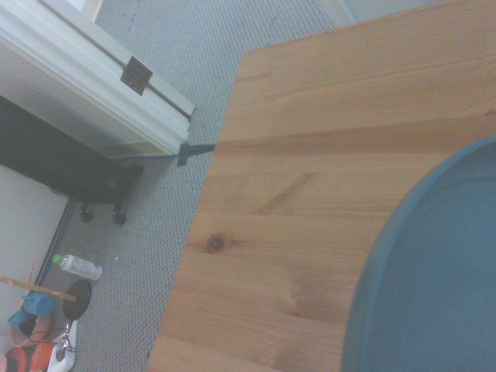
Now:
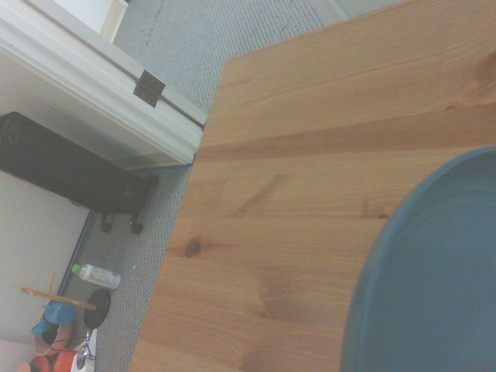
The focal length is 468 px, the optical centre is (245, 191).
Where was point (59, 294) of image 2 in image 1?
[36, 284]
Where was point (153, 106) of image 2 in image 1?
[140, 94]
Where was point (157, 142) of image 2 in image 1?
[144, 131]
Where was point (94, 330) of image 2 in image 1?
[74, 322]
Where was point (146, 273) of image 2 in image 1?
[130, 265]
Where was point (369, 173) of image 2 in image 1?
[406, 175]
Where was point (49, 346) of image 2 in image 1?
[27, 338]
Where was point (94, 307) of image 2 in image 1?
[74, 298]
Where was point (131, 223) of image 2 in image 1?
[114, 213]
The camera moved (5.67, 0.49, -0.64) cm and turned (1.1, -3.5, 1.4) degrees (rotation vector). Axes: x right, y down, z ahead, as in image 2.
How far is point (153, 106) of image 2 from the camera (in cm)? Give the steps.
Same point in image 1: (140, 94)
Lens distortion: small
Without the rotation = (140, 94) rotated by (-1.1, 3.5, -1.4) degrees = (168, 107)
Disparity in x = 168 - 153 = 15 px
Pixels from centre = 168 - 245 = -77 px
Depth = (focal length · move right - pixels from centre · move ahead) / disparity = (468 · 5.67 - (-77) · (-0.64)) / 15 = (2653.56 - 49.28) / 15 = 2604.28 / 15 = 173.6 cm
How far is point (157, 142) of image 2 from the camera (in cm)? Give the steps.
Same point in image 1: (144, 131)
Lens distortion: small
Without the rotation = (144, 131) rotated by (-1.1, 3.5, -1.4) degrees = (172, 143)
Disparity in x = 172 - 157 = 15 px
Pixels from centre = 172 - 245 = -73 px
Depth = (focal length · move right - pixels from centre · move ahead) / disparity = (468 · 5.67 - (-73) · (-0.64)) / 15 = (2653.56 - 46.72) / 15 = 2606.84 / 15 = 173.8 cm
